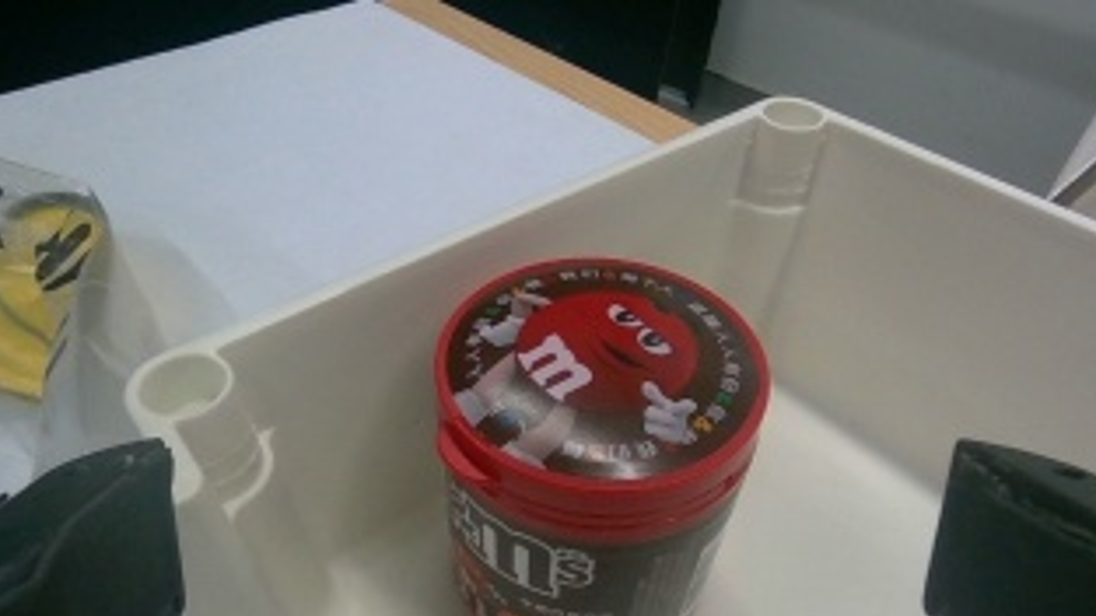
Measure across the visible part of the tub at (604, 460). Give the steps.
Physical size: about 5.6 cm
Opposite edges: (442, 465), (751, 465)
Size in pixels = 751 - 442 = 309 px
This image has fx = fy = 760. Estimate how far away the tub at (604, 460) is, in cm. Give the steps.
Depth = focal length * physical size / size in pixels = 760 * 5.6 / 309 = 13.8 cm
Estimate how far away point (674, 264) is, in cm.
21.4
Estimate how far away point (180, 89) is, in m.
0.399
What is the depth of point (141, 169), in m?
0.344
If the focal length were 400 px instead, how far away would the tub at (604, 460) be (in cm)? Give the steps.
Depth = focal length * physical size / size in pixels = 400 * 5.6 / 309 = 7.2 cm
